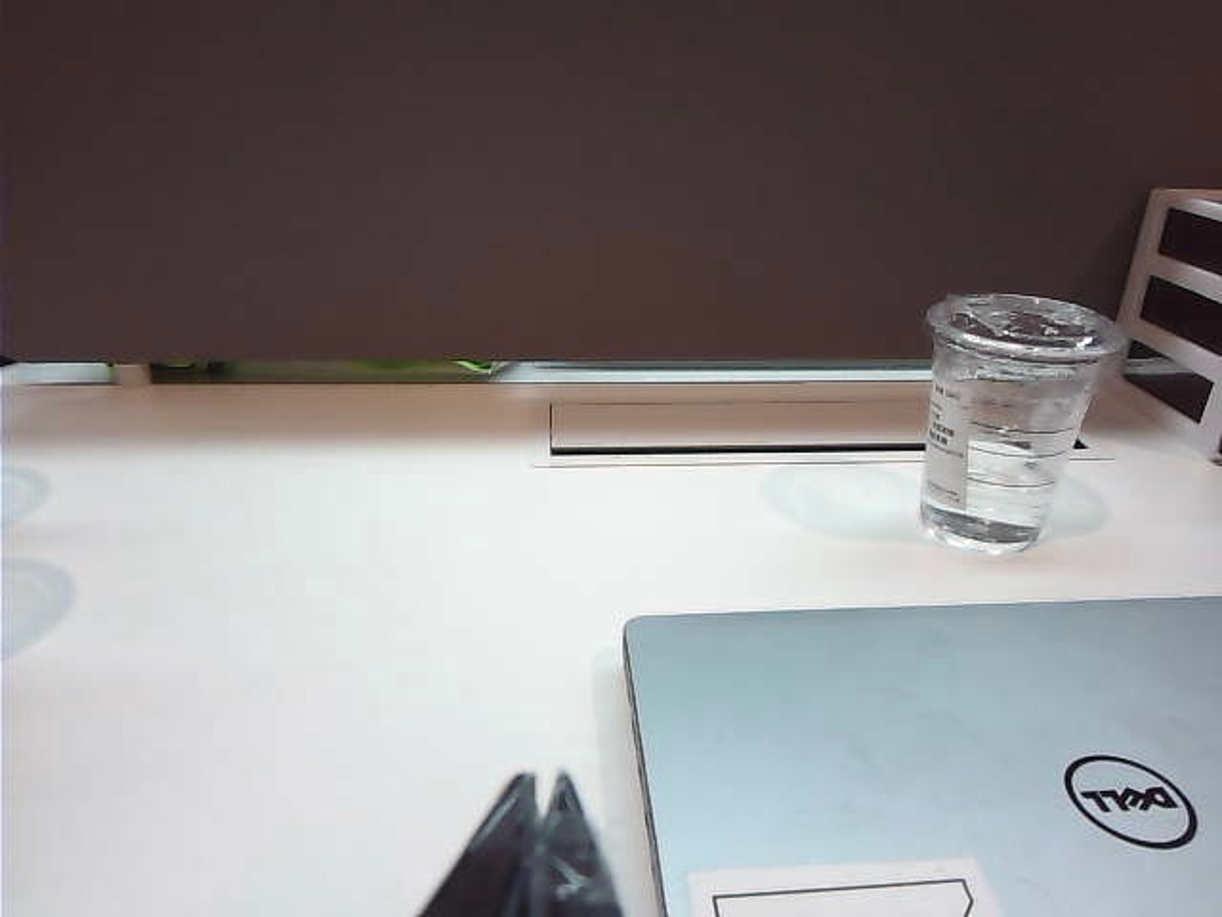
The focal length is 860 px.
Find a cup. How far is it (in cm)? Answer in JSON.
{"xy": [1020, 362], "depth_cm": 41.7}
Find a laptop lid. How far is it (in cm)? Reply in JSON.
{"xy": [1037, 740], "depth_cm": 31.6}
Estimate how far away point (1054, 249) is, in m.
0.666
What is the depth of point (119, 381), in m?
0.666
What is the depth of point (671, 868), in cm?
26.2
